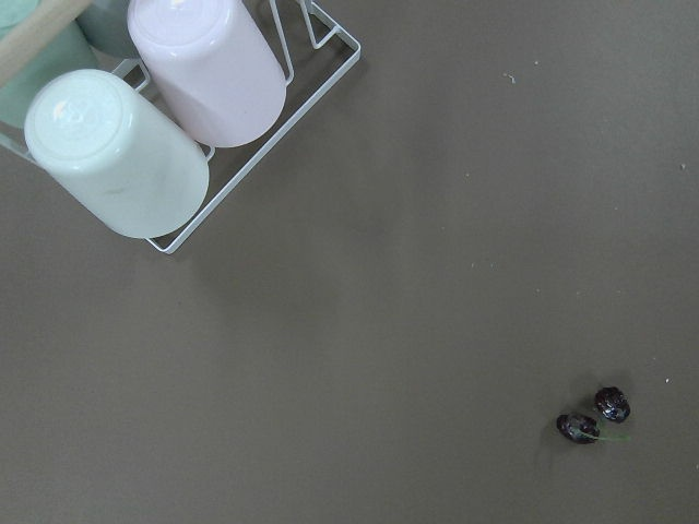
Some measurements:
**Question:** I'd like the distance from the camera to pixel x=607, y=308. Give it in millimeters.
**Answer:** 405

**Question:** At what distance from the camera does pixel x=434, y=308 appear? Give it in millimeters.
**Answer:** 400

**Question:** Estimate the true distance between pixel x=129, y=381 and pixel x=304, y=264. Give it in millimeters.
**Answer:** 159

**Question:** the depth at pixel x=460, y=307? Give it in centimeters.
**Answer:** 40

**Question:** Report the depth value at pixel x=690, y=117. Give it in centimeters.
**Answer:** 42

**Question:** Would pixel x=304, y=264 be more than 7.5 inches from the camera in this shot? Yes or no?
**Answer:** Yes

